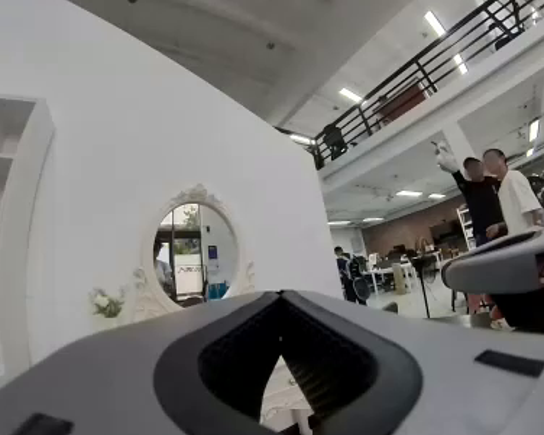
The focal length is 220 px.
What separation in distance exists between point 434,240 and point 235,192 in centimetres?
727.8

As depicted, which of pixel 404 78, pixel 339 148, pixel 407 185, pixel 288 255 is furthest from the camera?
pixel 407 185

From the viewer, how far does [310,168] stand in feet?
6.161

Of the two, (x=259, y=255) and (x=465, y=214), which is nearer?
(x=259, y=255)

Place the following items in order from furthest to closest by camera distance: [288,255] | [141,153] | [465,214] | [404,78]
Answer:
[465,214], [404,78], [288,255], [141,153]

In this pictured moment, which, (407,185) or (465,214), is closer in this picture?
(407,185)

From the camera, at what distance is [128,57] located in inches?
46.88

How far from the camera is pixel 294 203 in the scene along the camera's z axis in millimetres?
1643

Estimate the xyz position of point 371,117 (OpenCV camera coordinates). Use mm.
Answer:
(1866, -1825, 3553)

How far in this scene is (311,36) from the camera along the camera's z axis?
12.228 ft

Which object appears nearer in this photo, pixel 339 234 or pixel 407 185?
pixel 407 185

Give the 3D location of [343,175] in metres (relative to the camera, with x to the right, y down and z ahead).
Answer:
(1.480, -0.842, 4.287)

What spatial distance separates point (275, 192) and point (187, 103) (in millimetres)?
927

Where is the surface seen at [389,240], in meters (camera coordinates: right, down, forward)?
(4.052, 0.899, 7.051)

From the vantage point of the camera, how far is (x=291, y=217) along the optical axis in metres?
1.588

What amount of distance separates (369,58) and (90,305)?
6074 mm

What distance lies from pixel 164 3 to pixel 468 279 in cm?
545.5

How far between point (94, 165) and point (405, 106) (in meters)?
4.029

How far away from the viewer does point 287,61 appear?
433.1 cm

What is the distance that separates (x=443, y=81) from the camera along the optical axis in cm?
265.2

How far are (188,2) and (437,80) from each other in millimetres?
4800

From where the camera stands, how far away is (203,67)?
428.7cm

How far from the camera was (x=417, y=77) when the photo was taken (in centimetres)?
265.9
